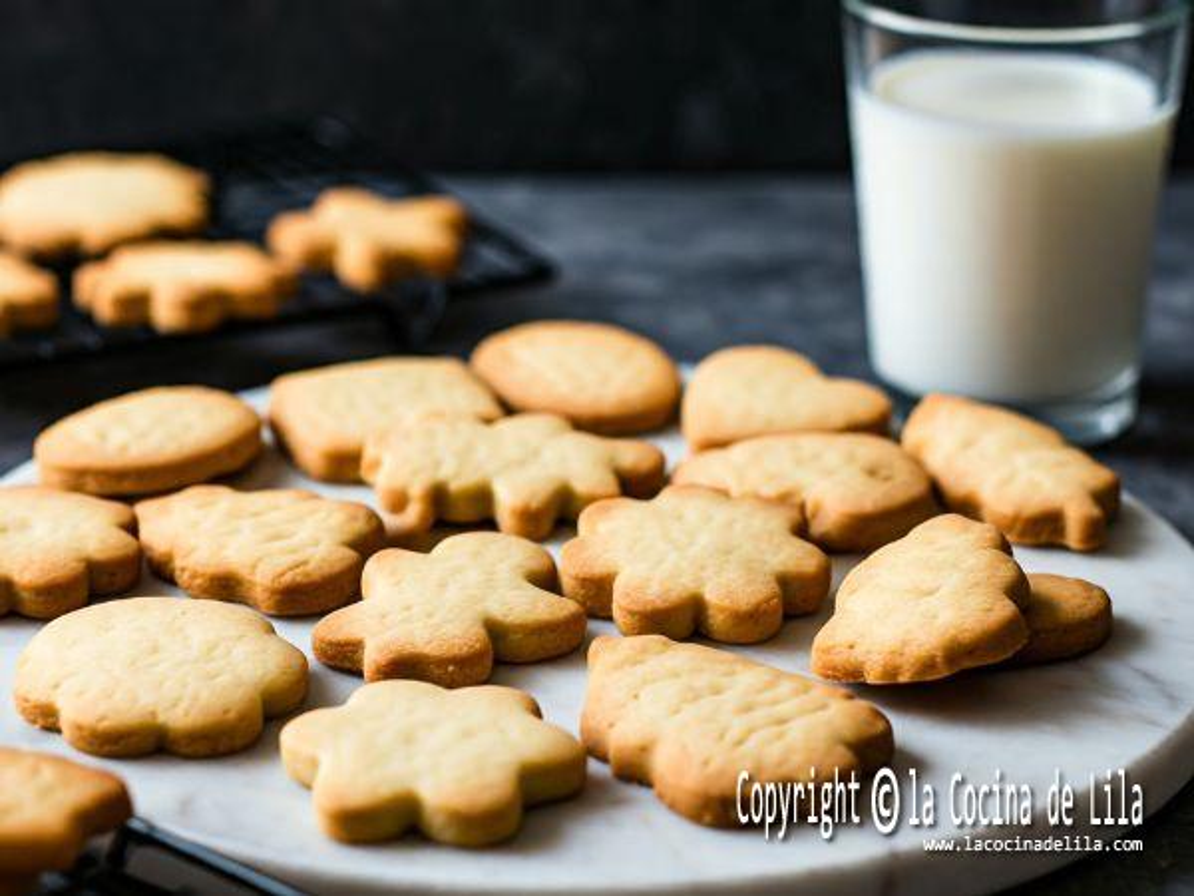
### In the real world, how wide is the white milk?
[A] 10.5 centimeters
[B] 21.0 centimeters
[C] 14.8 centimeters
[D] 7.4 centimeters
[D]

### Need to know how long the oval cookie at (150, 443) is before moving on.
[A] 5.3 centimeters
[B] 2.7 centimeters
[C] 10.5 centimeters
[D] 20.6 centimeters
[A]

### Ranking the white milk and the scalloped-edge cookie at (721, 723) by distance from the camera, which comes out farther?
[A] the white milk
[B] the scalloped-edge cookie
[A]

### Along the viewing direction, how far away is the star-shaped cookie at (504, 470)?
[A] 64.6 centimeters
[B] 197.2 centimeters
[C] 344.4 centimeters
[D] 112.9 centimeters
[A]

